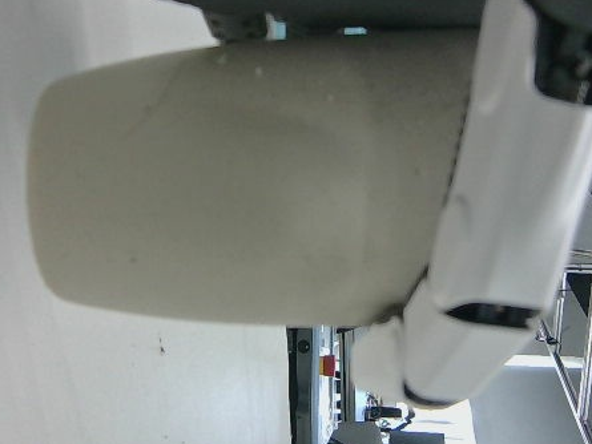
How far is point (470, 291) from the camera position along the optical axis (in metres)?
0.111

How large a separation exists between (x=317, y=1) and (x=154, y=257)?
0.241 feet

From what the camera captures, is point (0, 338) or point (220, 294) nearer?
point (220, 294)

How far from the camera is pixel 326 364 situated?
833mm

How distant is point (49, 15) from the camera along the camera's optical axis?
0.229 metres

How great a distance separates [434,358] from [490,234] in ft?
0.105

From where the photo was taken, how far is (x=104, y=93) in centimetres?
14.3

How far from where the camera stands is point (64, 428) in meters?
0.252

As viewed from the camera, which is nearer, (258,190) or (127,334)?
(258,190)

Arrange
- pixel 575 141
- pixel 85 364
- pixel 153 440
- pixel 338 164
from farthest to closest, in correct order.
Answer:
pixel 153 440 > pixel 85 364 > pixel 338 164 > pixel 575 141

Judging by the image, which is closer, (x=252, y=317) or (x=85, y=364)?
(x=252, y=317)

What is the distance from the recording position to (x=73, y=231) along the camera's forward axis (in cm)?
14.0

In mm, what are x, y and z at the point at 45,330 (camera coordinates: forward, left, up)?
(236, 93, -40)

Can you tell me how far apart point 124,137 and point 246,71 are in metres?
0.031

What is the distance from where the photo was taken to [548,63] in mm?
91

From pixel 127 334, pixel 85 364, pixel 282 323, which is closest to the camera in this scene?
pixel 282 323

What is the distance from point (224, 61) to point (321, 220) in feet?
0.141

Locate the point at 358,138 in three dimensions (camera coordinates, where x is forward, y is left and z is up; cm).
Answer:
(12.7, -1.3, 1.7)

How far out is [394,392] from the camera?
14.3 centimetres

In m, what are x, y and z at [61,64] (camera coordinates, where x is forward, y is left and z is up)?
(0.239, 0.091, 0.061)

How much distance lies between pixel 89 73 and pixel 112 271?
5.1 cm

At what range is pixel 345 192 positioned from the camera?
0.128 metres
